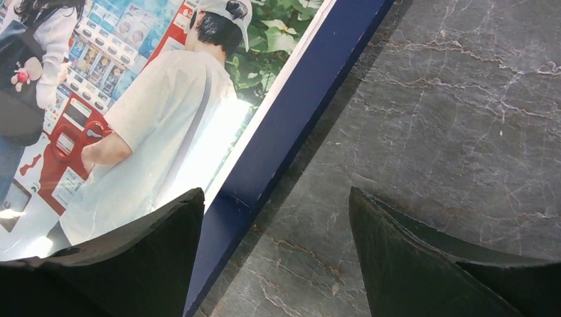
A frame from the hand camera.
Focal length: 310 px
Camera distance of the spot at (490, 60)? 14 centimeters.
How far do you reckon the spot at (376, 117) is from the spot at (239, 13)? 10 centimeters.
Estimate the distance from the camera to the spot at (553, 239). 13 centimeters.
The spot at (345, 28) or the spot at (503, 189), farther from camera? The spot at (345, 28).
Would you say the spot at (376, 117) lies more than 11 centimeters from where the camera is? Yep.
How far does the spot at (239, 13) lie from the point of view of this shot? 17 centimeters.
How far would I have to move to get from the spot at (553, 239) to the spot at (345, 28) in a straight line? 13 centimeters.
